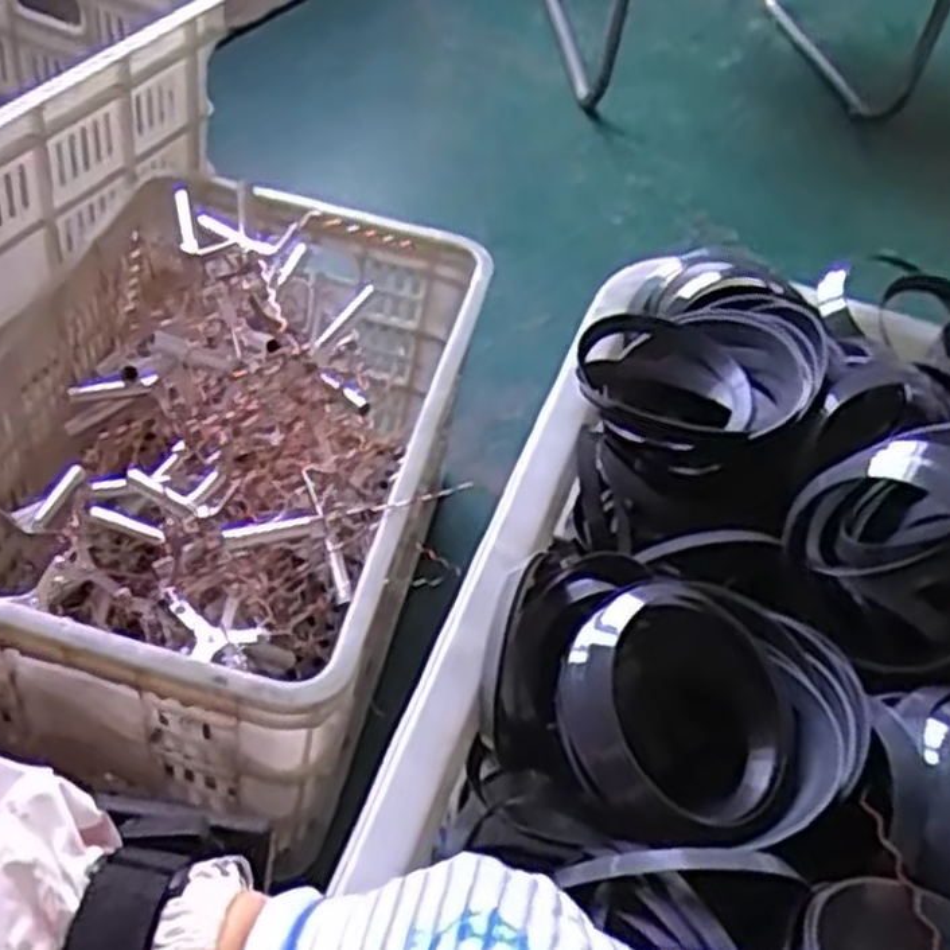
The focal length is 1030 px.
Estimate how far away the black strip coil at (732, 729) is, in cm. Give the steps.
Endpoints: (555, 713), (869, 713)
Actual size ≈ 14.8 cm
Size in pixels = 869 - 555 = 314 px
Depth = focal length × actual size / size in pixels = 1030 × 14.8 / 314 = 48.5 cm
